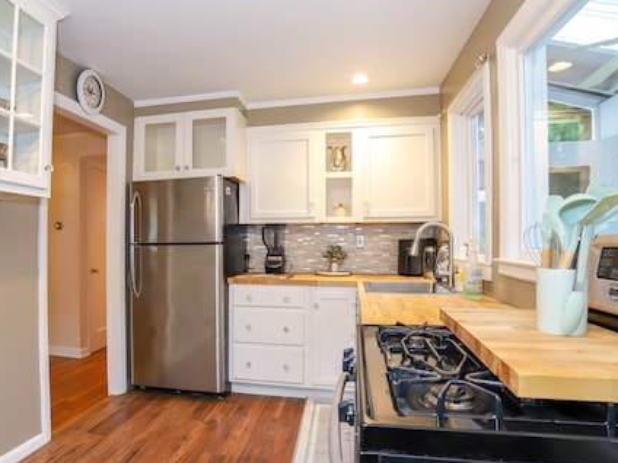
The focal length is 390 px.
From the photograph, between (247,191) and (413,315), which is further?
(247,191)

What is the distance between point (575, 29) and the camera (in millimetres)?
1525

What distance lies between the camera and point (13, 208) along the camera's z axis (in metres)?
1.89

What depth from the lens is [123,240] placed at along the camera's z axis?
9.61 ft

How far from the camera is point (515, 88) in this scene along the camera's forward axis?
1.82 metres

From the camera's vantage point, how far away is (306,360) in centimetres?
291

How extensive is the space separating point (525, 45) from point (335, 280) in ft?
5.77

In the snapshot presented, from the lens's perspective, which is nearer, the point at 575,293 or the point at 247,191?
the point at 575,293

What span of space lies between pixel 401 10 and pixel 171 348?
8.68 ft

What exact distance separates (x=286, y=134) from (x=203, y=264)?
130cm

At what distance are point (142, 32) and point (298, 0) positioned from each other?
0.91m

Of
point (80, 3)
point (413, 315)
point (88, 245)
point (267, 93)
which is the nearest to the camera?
point (413, 315)

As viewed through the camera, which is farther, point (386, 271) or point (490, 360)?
point (386, 271)

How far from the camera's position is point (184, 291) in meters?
2.85

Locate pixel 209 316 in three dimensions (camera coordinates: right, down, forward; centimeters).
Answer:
(-77, 65, 283)

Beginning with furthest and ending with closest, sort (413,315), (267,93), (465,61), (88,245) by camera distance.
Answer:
(88,245), (267,93), (465,61), (413,315)

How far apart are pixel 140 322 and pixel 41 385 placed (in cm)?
90

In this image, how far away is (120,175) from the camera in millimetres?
2943

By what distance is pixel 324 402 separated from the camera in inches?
114

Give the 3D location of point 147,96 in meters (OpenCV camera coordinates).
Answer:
(-1.34, -1.10, 3.08)

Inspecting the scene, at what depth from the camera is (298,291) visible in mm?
2946

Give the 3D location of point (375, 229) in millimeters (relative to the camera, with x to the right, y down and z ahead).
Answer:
(530, -8, 3444)

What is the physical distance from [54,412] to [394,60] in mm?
3355
